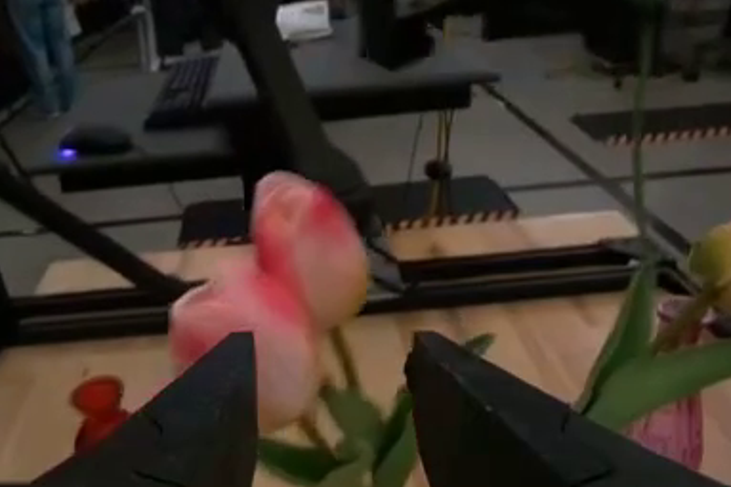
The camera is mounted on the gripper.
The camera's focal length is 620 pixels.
Which of left or right would make the claim 'the green leaf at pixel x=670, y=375 isn't on the gripper's ___' a lie, judging by the camera view?
right
In a right-to-left scan of the image, is the green leaf met before or after the midpoint?
before
